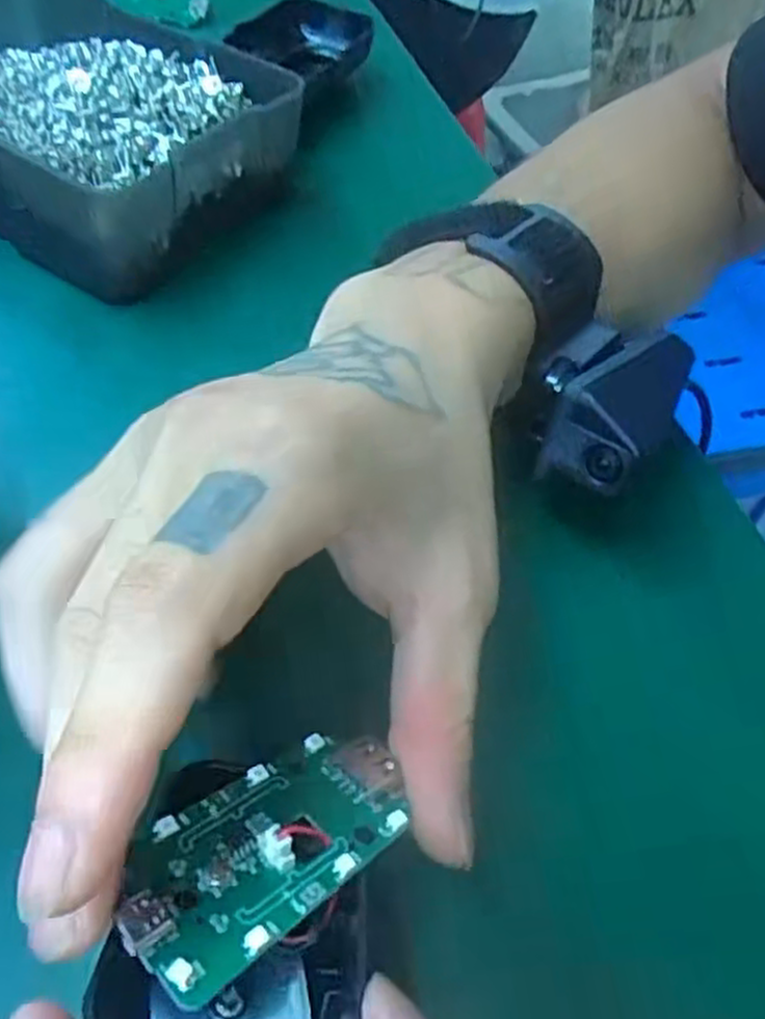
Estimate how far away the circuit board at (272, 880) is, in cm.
15.5
